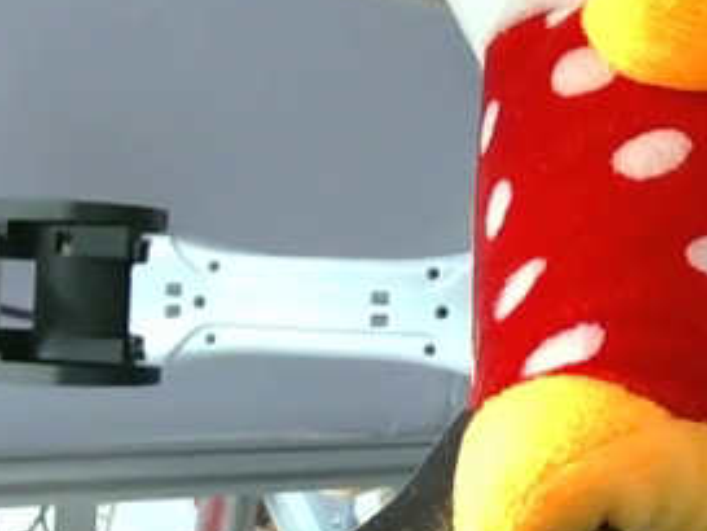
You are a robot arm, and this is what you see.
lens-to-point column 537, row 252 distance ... 0.113 meters.
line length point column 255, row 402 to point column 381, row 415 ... 0.102 meters.
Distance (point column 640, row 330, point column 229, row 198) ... 0.638 meters.
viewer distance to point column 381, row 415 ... 0.795 meters.
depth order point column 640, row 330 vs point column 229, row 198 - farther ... Point column 229, row 198.
